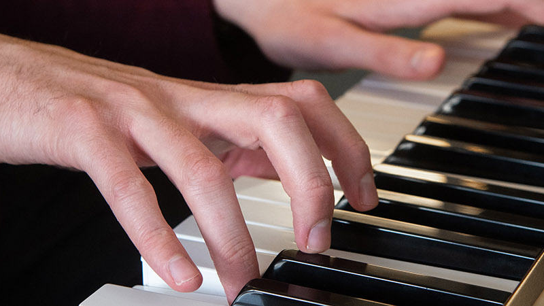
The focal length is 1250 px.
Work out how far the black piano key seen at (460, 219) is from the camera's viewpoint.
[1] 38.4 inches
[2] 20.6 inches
2

